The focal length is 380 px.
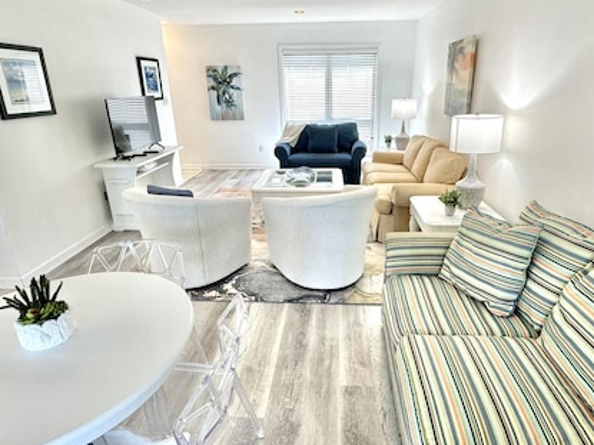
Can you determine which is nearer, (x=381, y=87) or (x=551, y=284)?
(x=551, y=284)

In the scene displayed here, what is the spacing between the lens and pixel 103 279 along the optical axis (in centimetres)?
171

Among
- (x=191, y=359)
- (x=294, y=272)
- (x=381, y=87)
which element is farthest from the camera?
(x=381, y=87)

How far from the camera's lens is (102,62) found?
4.12 metres

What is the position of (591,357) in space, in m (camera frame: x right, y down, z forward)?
(0.97, 0.44, 1.19)

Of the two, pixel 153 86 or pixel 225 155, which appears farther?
pixel 225 155

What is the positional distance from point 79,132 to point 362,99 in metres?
4.39

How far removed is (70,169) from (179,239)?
1689mm

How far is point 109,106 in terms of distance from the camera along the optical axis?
13.1 ft

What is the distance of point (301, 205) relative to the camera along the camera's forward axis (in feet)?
8.27

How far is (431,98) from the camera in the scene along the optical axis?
512cm

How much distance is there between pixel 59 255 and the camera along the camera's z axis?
11.4 ft

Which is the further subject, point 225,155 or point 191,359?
point 225,155

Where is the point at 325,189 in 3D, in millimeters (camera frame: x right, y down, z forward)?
(299, -335, 3754)

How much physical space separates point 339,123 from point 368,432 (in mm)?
4936

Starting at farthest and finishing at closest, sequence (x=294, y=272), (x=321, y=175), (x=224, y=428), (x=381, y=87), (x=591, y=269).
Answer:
(x=381, y=87)
(x=321, y=175)
(x=294, y=272)
(x=224, y=428)
(x=591, y=269)

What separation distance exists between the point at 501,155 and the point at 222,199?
215 cm

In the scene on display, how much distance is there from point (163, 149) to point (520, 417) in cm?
460

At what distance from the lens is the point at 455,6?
12.9 feet

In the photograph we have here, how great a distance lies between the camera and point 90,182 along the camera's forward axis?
3.92 metres

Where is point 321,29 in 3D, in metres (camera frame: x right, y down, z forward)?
(0.42, -3.17, 6.08)

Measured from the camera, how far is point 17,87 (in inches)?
119

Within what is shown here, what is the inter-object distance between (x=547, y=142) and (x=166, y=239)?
258cm
